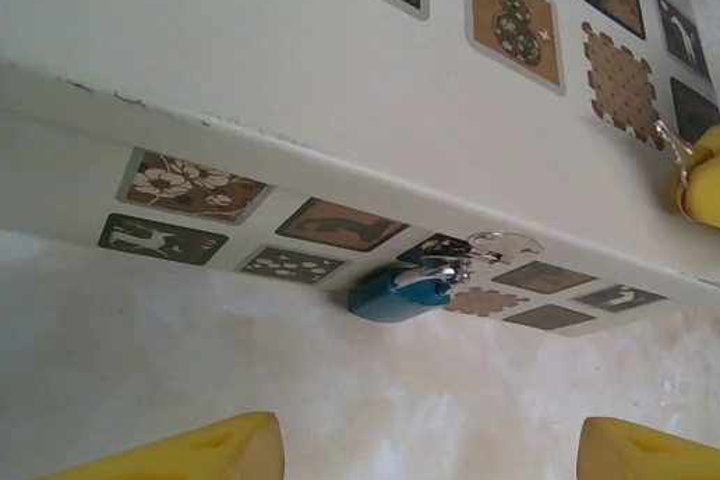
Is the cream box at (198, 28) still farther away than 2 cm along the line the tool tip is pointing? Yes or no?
Yes
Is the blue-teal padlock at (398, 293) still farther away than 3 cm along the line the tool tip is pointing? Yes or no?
Yes
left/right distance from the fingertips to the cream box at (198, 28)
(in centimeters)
left 4.2
